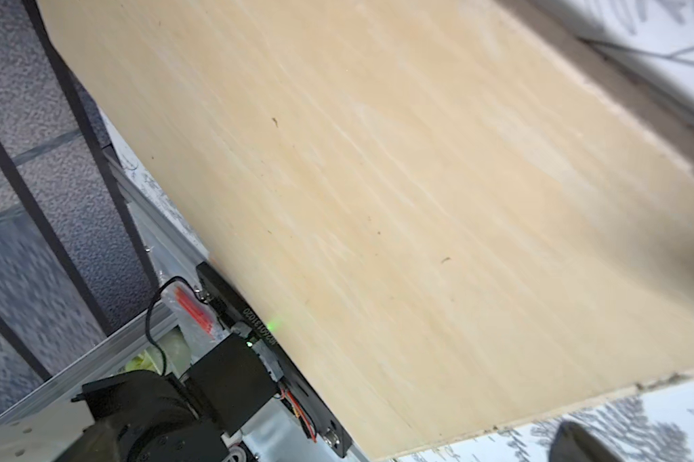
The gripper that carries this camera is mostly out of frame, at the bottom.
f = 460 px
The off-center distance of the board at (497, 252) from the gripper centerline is 50 millimetres to the right.
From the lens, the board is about 139 millimetres away.
